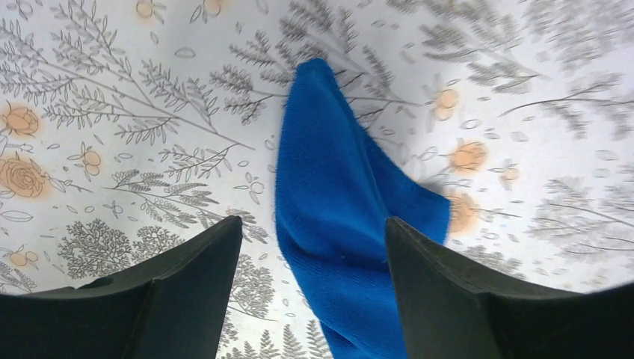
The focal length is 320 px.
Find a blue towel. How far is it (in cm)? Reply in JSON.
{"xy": [344, 188], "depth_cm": 19.5}
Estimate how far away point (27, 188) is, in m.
0.211
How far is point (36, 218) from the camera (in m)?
0.219
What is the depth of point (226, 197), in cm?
21.0
